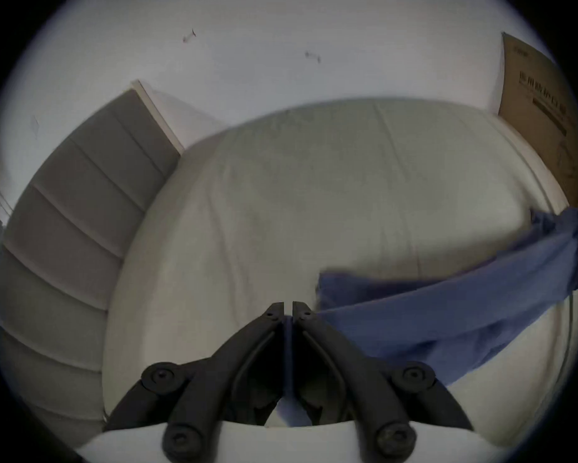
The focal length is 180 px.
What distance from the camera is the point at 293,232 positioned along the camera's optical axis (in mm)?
230

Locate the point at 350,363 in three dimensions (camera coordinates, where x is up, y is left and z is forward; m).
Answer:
(-0.050, -0.023, 0.053)

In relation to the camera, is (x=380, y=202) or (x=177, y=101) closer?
(x=380, y=202)

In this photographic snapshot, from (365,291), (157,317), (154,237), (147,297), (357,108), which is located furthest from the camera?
(357,108)

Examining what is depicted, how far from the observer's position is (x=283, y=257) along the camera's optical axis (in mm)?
214

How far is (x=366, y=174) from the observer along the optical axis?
0.252m

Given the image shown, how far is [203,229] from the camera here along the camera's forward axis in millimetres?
284

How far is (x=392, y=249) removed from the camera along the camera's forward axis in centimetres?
18.0

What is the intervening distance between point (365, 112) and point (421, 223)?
0.358 meters

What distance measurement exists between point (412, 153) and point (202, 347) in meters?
0.442

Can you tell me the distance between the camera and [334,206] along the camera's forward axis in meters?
0.235

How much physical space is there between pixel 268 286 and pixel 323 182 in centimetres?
17.3

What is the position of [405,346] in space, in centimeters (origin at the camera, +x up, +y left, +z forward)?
(-10.7, -10.9, 12.0)

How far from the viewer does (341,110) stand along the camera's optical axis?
16.05 inches

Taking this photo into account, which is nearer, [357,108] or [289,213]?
[289,213]

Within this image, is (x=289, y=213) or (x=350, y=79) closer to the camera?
(x=289, y=213)

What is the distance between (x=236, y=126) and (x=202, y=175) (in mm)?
278

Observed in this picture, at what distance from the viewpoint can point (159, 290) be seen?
9.46 inches

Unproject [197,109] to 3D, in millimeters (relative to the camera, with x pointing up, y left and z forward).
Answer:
(441, 330, 491)

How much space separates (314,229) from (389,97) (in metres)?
0.570

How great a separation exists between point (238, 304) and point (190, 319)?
0.079 m

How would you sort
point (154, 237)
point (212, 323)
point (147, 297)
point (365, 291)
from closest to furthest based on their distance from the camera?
1. point (365, 291)
2. point (212, 323)
3. point (147, 297)
4. point (154, 237)

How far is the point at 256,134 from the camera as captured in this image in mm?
444
